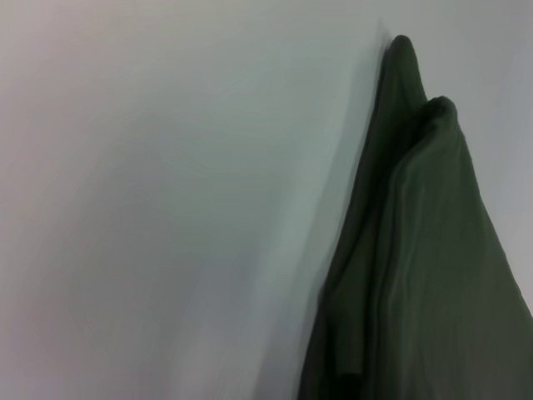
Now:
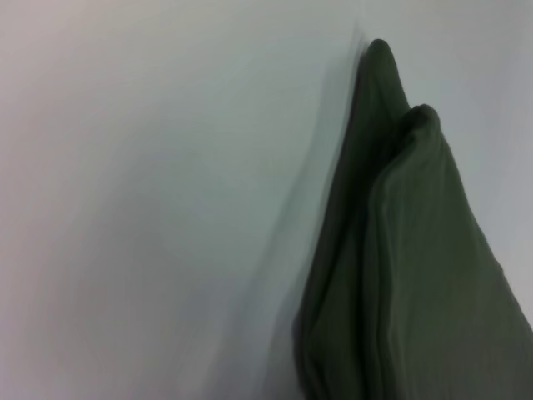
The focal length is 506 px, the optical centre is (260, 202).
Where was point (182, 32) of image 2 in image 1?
[238, 28]
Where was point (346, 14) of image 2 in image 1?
[372, 11]
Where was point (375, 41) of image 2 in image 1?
[398, 37]
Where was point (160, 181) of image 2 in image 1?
[219, 159]
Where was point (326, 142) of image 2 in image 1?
[354, 130]
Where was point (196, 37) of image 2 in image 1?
[248, 31]
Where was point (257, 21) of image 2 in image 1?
[298, 17]
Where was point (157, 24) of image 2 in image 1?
[218, 20]
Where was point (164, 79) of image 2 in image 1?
[223, 69]
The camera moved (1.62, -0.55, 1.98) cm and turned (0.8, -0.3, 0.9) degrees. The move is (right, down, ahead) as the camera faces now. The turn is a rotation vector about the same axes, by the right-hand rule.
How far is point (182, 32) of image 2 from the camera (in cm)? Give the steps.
Match in image 1: (238, 28)
Lens distortion: small
With the camera's turn undone = (238, 28) rotated by (-0.8, 0.3, -0.9) degrees = (238, 36)
Shift in x = 238 − 182 = 56 px
Pixels from centre = 238 − 260 = -22 px
Depth = (focal length × move right − pixels from centre × move ahead) ÷ shift = (506 × 1.62 − (-22) × 1.98) ÷ 56 = (819.72 − (-43.56)) ÷ 56 = 863.28 ÷ 56 = 15.4 cm
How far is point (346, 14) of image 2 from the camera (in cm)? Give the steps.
Match in image 1: (372, 11)
Lens distortion: small
With the camera's turn undone = (372, 11) rotated by (-0.8, 0.3, -0.9) degrees = (371, 17)
Shift in x = 371 − 346 = 25 px
Pixels from centre = 371 − 260 = 111 px
Depth = (focal length × move right − pixels from centre × move ahead) ÷ shift = (506 × 1.62 − 111 × 1.98) ÷ 25 = (819.72 − 219.78) ÷ 25 = 599.94 ÷ 25 = 24.0 cm
